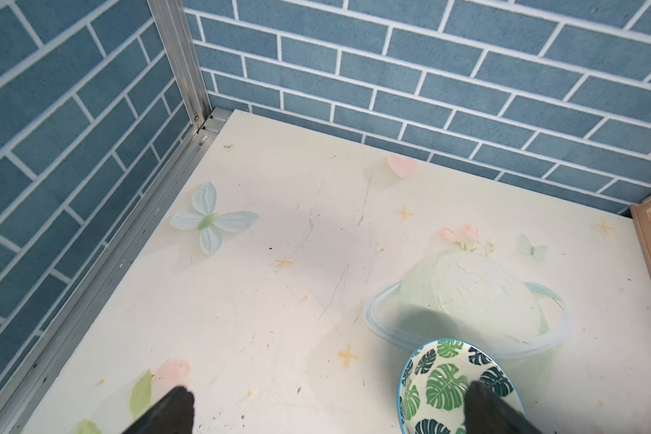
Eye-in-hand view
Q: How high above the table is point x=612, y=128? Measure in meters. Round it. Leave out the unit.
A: 0.12
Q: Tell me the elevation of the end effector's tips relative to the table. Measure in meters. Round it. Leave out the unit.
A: 0.24
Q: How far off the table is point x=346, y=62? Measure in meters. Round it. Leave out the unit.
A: 0.11
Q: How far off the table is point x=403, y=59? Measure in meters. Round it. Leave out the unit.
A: 0.13
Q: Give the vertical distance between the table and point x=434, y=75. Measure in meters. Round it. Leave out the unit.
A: 0.12
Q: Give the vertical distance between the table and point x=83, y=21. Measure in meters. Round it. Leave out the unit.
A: 0.16
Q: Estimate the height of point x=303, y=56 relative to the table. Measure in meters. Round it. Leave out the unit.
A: 0.10
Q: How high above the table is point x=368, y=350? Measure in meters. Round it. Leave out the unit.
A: 0.00
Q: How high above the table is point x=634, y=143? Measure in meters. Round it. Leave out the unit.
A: 0.11
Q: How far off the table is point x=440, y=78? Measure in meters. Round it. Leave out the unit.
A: 0.12
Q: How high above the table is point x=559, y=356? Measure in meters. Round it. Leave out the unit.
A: 0.00
